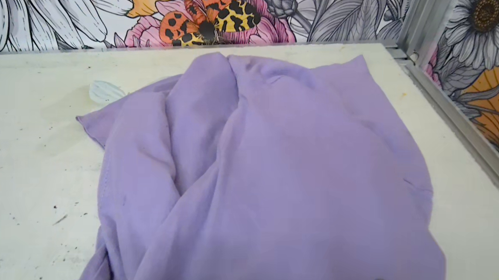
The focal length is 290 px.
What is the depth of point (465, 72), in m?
0.366
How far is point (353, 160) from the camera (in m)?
0.188
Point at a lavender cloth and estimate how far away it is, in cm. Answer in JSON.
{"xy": [266, 191], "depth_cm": 17.5}
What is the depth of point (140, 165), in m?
0.197
